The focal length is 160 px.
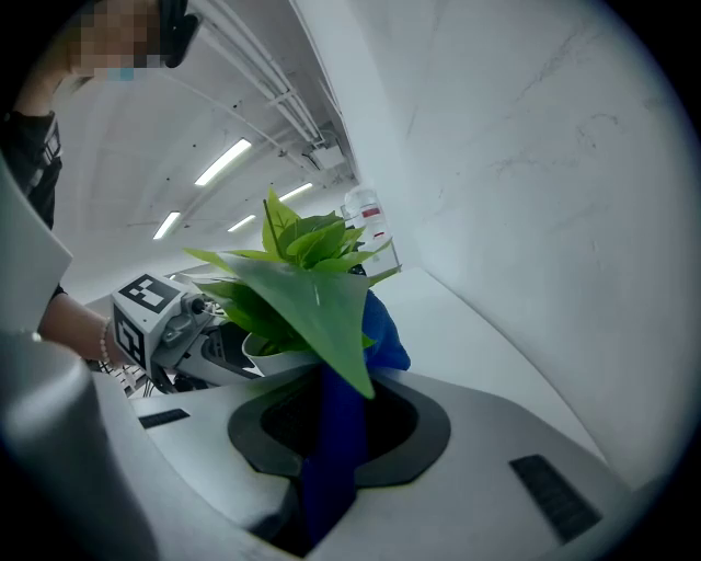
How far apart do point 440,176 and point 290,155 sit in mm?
3382

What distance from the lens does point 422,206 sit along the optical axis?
0.340 metres

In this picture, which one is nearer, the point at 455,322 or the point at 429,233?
the point at 455,322

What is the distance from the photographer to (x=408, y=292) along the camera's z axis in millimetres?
381

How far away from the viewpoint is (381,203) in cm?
112.9

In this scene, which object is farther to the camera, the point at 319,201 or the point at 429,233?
the point at 319,201

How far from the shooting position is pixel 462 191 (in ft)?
0.539

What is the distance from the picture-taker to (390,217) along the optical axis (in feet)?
3.149

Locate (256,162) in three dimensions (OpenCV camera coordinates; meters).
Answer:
(-2.044, -2.628, 2.992)

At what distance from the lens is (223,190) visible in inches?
131.62

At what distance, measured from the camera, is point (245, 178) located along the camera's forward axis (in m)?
3.334

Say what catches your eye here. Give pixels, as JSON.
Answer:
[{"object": "blue cloth", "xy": [332, 438]}]

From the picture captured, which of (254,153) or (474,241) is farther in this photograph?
(254,153)

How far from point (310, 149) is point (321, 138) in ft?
1.796

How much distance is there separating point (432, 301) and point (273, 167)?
15.119 ft

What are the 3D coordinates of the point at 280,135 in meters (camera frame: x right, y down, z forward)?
(-1.293, -2.792, 2.473)

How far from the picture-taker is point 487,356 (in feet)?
0.436
